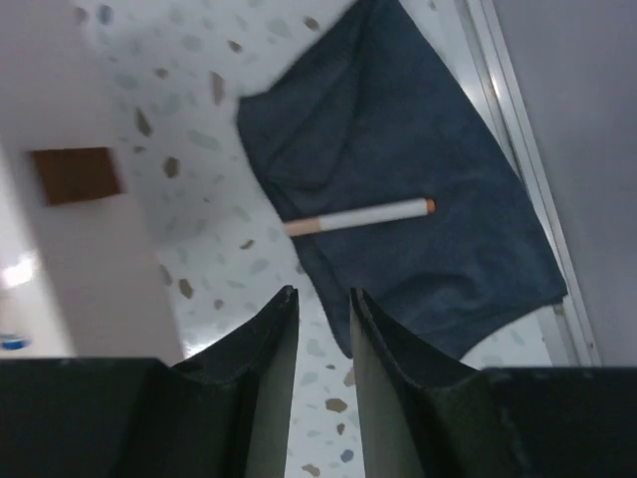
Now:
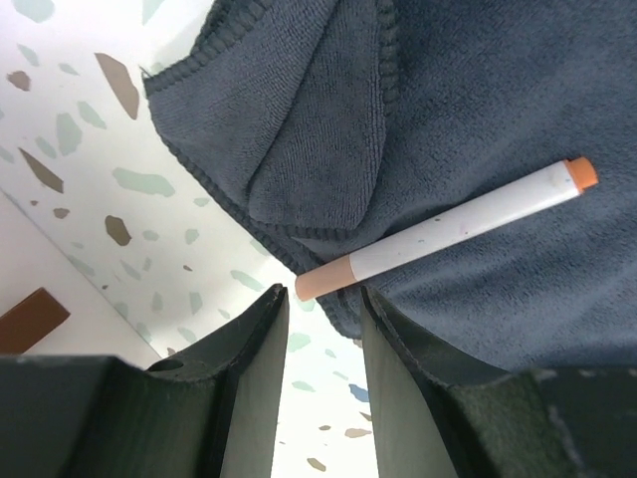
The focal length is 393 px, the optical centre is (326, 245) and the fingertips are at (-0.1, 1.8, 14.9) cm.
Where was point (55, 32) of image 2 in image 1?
[195, 57]
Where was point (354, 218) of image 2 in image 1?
[322, 181]
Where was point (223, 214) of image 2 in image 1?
[244, 169]
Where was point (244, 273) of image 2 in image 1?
[243, 209]
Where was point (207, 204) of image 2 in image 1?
[238, 160]
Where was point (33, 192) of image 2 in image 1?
[127, 132]
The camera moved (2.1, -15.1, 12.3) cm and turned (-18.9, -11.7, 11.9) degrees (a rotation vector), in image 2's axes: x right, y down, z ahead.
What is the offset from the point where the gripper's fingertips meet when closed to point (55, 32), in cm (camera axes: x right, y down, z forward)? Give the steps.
In image 1: (195, 57)
Lens distortion: small
With the camera's turn undone = (195, 57) rotated by (18.9, 11.7, -11.9) degrees = (204, -87)
Parallax in x = 204 − 55 = 149 px
Pixels from centre = 204 − 326 = -122 px
Depth = (focal length × move right − pixels from centre × move ahead) / parallax = (393 × 2.1 − (-122) × 12.3) / 149 = (825.3 − (-1500.6)) / 149 = 2325.9 / 149 = 15.6 cm
Right of the camera ≈ -10.9 cm
Down from the camera ≈ -8.6 cm
Offset = (right, down, depth) − fingertips = (-10.9, -8.6, 15.6) − (-0.1, 1.8, 14.9) = (-10.8, -10.4, 0.7) cm
Would the fingertips close on that exact spot? no
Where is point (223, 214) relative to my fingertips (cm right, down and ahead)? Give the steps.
In image 1: (244, 169)
Lens distortion: small
With the camera's turn undone = (244, 169) rotated by (18.9, 11.7, -11.9) degrees = (291, 37)
Parallax in y = 37 − 214 = -177 px
Pixels from centre = 37 − 245 = -208 px
Depth = (focal length × move down − pixels from centre × move ahead) / parallax = (393 × (-15.1) − (-208) × 12.3) / (-177) = (-5934.3 − (-2558.4)) / (-177) = -3375.9 / (-177) = 19.1 cm
Right of the camera = (x − centre x) × depth / focal length = (223 − 326) × 19.1 / 393 = -5.0 cm
Down from the camera = (y − centre y) × depth / focal length = (214 − 245) × 19.1 / 393 = -1.5 cm
Offset = (right, down, depth) − fingertips = (-5.0, -1.5, 19.1) − (-0.1, 1.8, 14.9) = (-4.9, -3.3, 4.2) cm
Would the fingertips close on that exact spot? no
